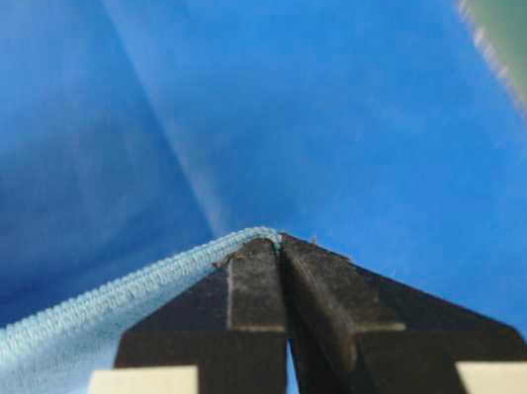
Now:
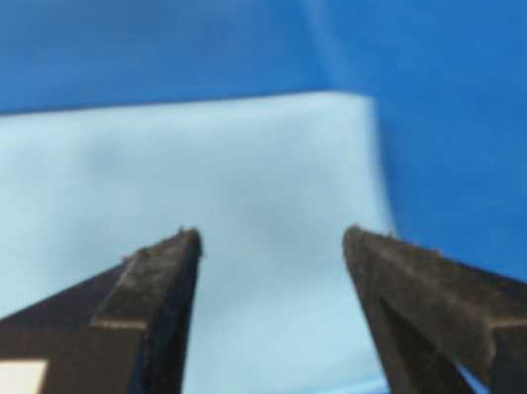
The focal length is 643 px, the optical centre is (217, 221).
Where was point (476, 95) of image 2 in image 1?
[222, 6]
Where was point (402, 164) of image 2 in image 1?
[156, 97]
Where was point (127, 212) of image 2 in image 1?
out of view
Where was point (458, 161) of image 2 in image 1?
[212, 81]
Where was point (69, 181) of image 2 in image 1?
out of view
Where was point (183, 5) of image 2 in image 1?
out of view
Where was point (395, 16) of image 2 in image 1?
out of view
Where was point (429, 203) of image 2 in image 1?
[189, 132]
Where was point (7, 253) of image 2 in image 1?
out of view
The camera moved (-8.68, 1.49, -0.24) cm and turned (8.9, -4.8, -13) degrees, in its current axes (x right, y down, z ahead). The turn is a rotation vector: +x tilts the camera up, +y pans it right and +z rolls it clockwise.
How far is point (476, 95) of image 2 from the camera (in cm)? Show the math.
Same point in image 1: (222, 6)
Lens distortion: small
Corrected for the turn = (222, 6) rotated by (-8.9, 4.8, 13) degrees = (310, 123)
Shift in x = 310 - 476 = -166 px
Pixels from centre = 310 - 217 = 93 px
Depth = (focal length * move right - pixels from centre * move ahead) / shift = (643 * (-8.68) - 93 * (-0.24)) / (-166) = (-5581.24 - (-22.32)) / (-166) = -5558.92 / (-166) = 33.5 cm
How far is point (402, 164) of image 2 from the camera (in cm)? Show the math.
Same point in image 1: (156, 97)
Lens distortion: small
Corrected for the turn = (156, 97) rotated by (-8.9, 4.8, 13) degrees = (228, 194)
Shift in x = 228 - 402 = -174 px
Pixels from centre = 228 - 217 = 11 px
Depth = (focal length * move right - pixels from centre * move ahead) / shift = (643 * (-8.68) - 11 * (-0.24)) / (-174) = (-5581.24 - (-2.64)) / (-174) = -5578.6 / (-174) = 32.1 cm
